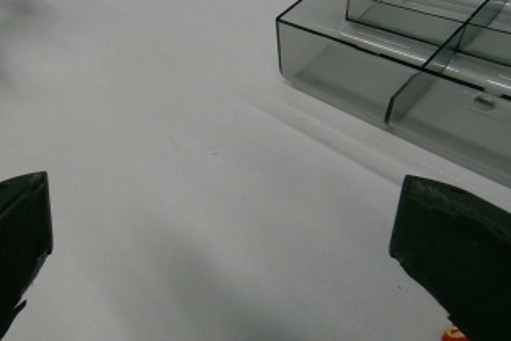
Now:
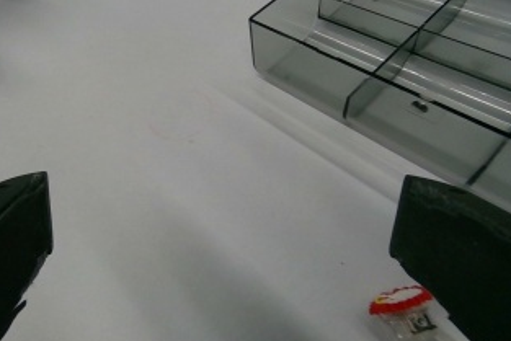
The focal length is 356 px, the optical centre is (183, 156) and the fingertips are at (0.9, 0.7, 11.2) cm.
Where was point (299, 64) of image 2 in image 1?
[331, 66]
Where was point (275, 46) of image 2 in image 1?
[305, 47]
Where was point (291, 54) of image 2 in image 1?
[323, 56]
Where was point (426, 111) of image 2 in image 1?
[494, 108]
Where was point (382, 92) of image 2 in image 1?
[429, 92]
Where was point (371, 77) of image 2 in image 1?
[421, 72]
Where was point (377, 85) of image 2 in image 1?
[427, 82]
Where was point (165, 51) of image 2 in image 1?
[183, 60]
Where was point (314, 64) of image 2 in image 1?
[349, 65]
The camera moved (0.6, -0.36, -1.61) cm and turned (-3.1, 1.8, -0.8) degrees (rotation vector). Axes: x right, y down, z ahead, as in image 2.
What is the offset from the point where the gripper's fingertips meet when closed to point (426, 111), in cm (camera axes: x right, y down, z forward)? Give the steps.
Same point in image 1: (494, 108)
Lens distortion: small
Without the rotation = (494, 108) rotated by (3.1, -1.8, 0.8) degrees = (478, 94)
Parallax in x = 478 − 426 = 52 px
Pixels from centre = 478 − 183 = 295 px
Depth = (focal length × move right − pixels from centre × move ahead) / parallax = (356 × 0.6 − 295 × (-1.61)) / 52 = (213.6 − (-474.95)) / 52 = 688.55 / 52 = 13.2 cm
Right of the camera = (x − centre x) × depth / focal length = (426 − 183) × 13.2 / 356 = 9.0 cm
Down from the camera = (y − centre y) × depth / focal length = (111 − 156) × 13.2 / 356 = -1.7 cm
Offset = (right, down, depth) − fingertips = (9.0, -1.7, 13.2) − (0.9, 0.7, 11.2) = (8.1, -2.4, 2.0) cm
Between the fingers? no
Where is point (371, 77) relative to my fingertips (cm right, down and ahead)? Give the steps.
Same point in image 1: (421, 72)
Lens distortion: small
Without the rotation = (421, 72) rotated by (3.1, -1.8, 0.8) degrees = (410, 57)
Parallax in x = 410 − 371 = 39 px
Pixels from centre = 410 − 183 = 227 px
Depth = (focal length × move right − pixels from centre × move ahead) / parallax = (356 × 0.6 − 227 × (-1.61)) / 39 = (213.6 − (-365.47)) / 39 = 579.07 / 39 = 14.8 cm
Right of the camera = (x − centre x) × depth / focal length = (371 − 183) × 14.8 / 356 = 7.8 cm
Down from the camera = (y − centre y) × depth / focal length = (77 − 156) × 14.8 / 356 = -3.3 cm
Offset = (right, down, depth) − fingertips = (7.8, -3.3, 14.8) − (0.9, 0.7, 11.2) = (6.9, -4.0, 3.6) cm
Between the fingers? no
